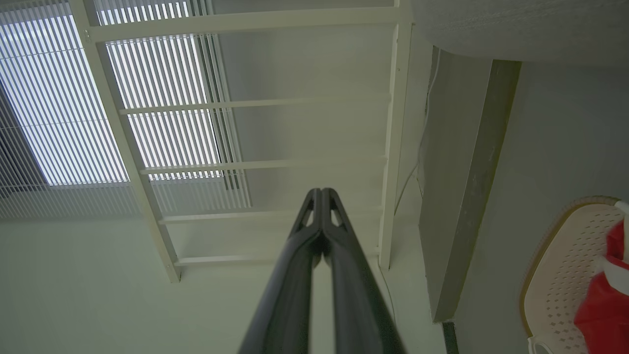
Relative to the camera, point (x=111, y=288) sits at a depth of 97 centimetres.
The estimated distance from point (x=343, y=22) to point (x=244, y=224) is 84 centimetres.
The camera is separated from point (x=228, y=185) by 103 centimetres.
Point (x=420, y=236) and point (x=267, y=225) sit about 66 centimetres from each other.
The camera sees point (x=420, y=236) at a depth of 102 centimetres.
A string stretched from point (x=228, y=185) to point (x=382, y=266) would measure 73 centimetres.
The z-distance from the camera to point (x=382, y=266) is 97 centimetres.
